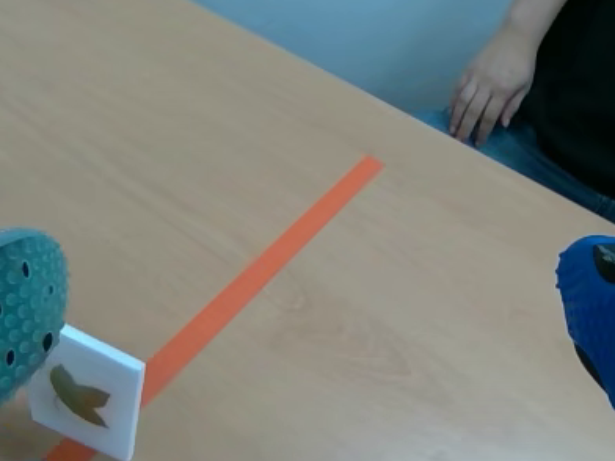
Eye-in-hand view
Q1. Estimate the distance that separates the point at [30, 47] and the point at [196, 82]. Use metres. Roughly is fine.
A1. approx. 0.15 meters

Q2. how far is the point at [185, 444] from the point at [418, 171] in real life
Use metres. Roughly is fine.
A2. approx. 0.33 meters

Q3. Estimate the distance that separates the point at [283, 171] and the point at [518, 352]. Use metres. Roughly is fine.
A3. approx. 0.25 meters

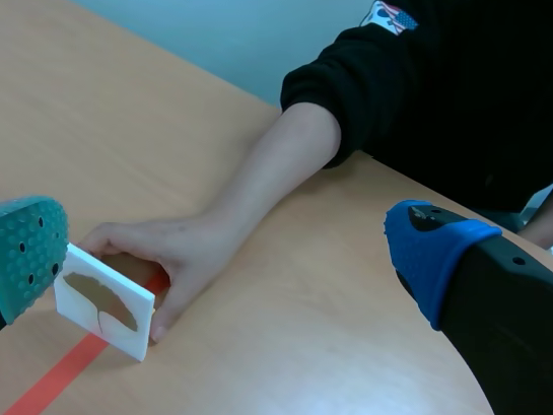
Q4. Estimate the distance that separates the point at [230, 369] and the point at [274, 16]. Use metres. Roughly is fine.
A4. approx. 0.90 meters

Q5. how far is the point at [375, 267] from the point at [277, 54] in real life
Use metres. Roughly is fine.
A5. approx. 0.77 meters

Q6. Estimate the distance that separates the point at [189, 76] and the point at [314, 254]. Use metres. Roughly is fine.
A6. approx. 0.38 meters

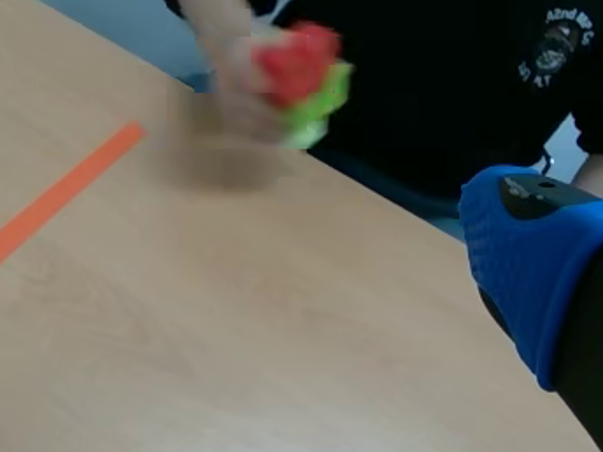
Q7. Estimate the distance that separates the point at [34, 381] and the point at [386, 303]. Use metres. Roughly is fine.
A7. approx. 0.30 meters

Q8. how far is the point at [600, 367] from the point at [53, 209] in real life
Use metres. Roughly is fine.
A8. approx. 0.49 meters

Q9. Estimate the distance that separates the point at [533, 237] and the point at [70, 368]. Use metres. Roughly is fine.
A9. approx. 0.40 meters

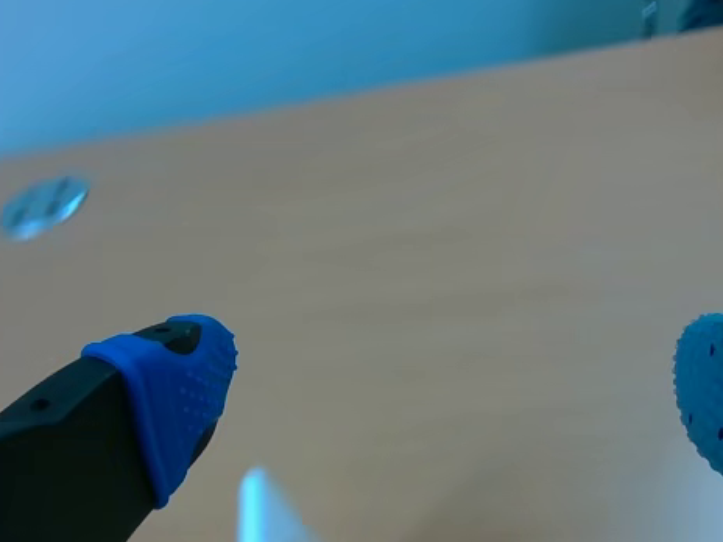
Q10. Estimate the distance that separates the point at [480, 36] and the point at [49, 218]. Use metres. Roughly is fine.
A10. approx. 0.61 meters

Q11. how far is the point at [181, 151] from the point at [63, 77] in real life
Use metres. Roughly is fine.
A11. approx. 0.19 meters

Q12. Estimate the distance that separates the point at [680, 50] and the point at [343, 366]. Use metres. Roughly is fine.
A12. approx. 0.37 meters

